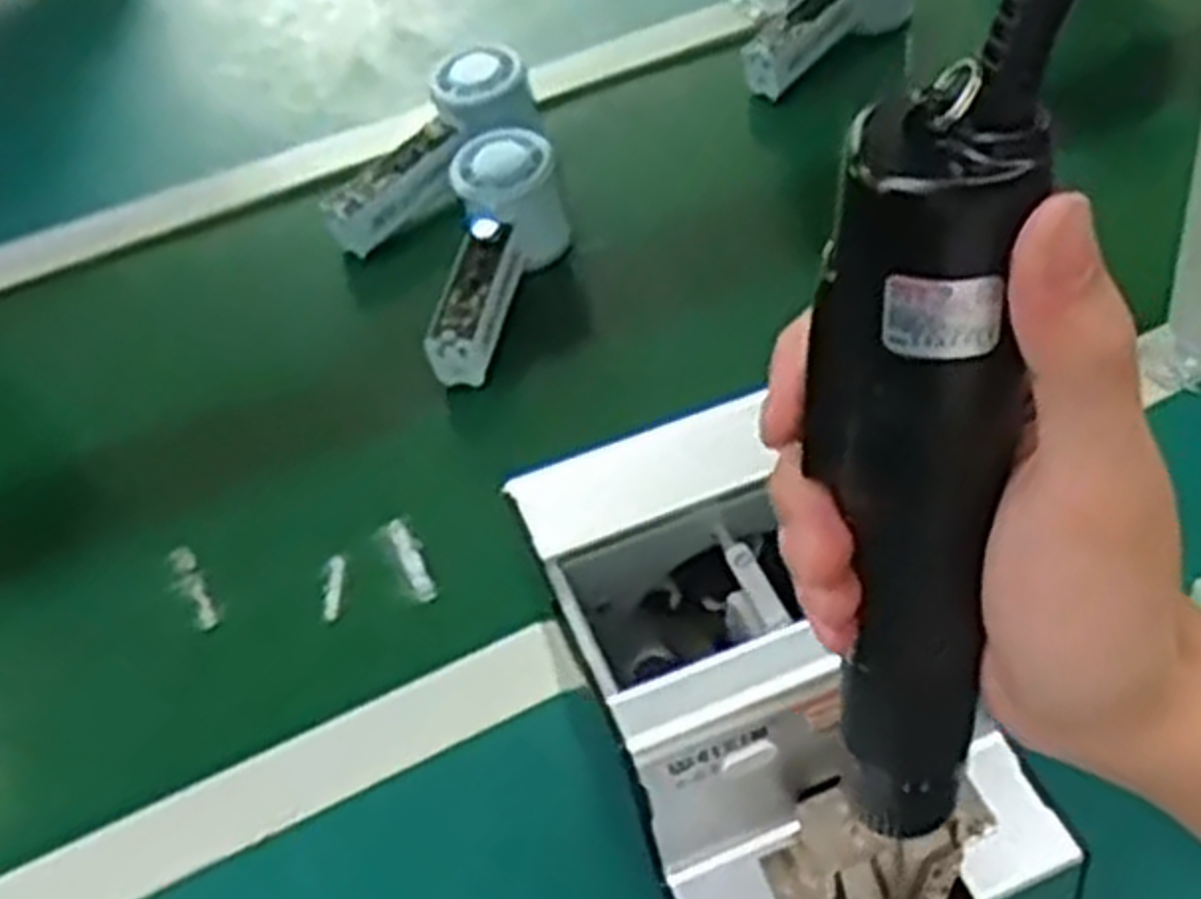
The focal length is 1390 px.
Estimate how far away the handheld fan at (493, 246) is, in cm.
75.6
